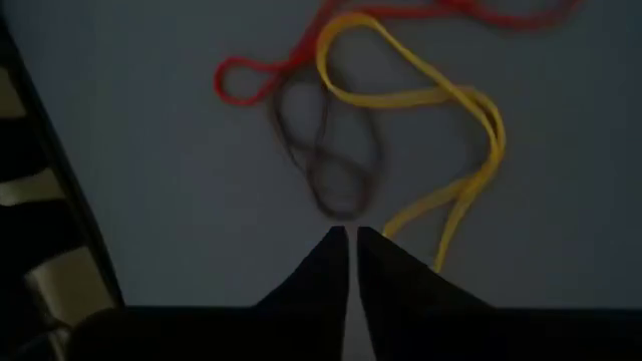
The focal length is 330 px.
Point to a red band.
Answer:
(251, 81)

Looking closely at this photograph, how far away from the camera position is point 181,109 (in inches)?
6.64

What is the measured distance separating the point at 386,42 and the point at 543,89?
2.38 inches

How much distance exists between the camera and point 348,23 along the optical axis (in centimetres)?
13.5

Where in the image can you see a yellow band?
[495, 148]

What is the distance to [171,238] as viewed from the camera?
188 millimetres

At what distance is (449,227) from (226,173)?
110 millimetres

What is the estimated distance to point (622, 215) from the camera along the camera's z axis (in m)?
0.117

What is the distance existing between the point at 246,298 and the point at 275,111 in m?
0.103

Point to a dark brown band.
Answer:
(326,150)

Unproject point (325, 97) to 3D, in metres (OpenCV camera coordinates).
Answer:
(0.001, -0.037, 0.144)

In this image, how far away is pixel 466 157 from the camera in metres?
0.130

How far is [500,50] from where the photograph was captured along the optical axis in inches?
4.71

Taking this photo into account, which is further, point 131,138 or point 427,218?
point 131,138

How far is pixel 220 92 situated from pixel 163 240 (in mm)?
94

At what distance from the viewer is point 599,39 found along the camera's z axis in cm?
11.0

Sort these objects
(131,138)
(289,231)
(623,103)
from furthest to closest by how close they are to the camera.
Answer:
1. (131,138)
2. (289,231)
3. (623,103)

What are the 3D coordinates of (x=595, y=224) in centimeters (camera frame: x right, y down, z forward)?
(10.2, 1.6, 12.1)

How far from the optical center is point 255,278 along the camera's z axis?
17.5cm

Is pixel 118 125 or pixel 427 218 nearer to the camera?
pixel 427 218
